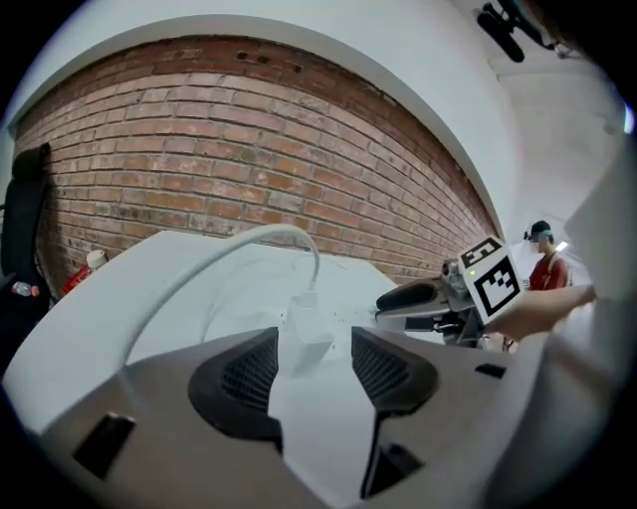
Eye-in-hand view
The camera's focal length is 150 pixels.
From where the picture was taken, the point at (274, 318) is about 9.0 in away.
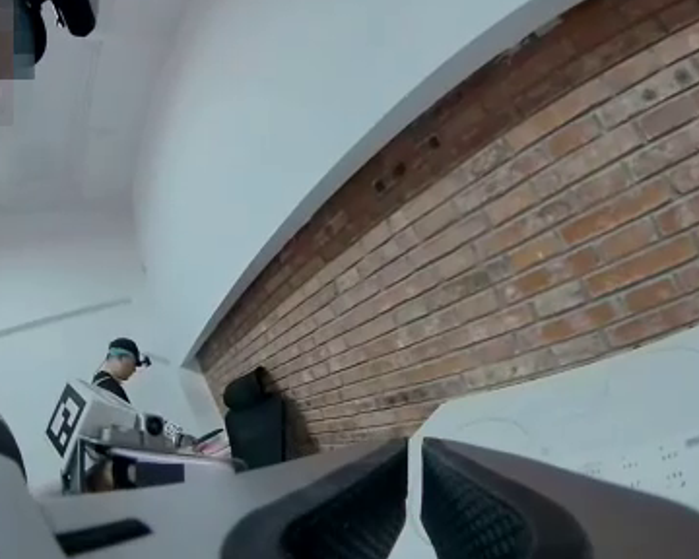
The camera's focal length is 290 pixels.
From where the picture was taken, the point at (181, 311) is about 74.6 in away.
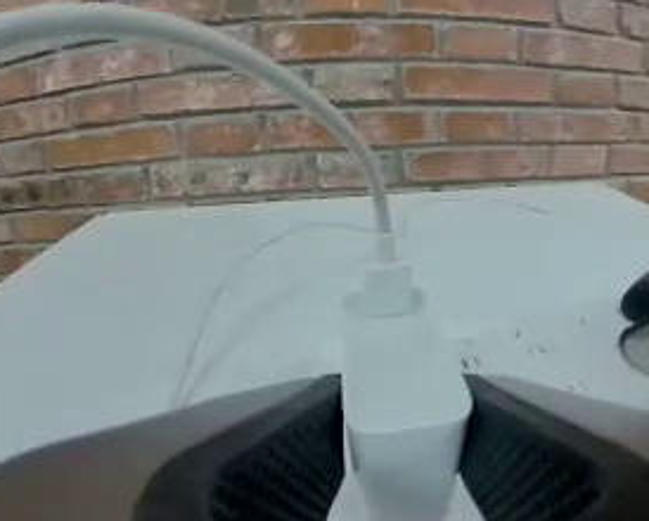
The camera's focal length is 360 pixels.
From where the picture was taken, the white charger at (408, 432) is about 3.1 in away.
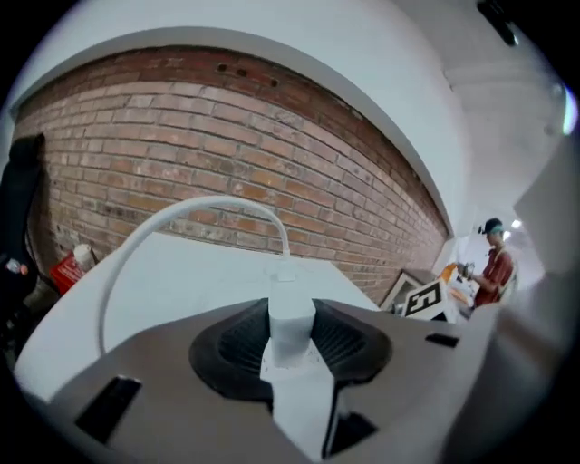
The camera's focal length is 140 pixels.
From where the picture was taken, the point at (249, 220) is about 19.1 in away.
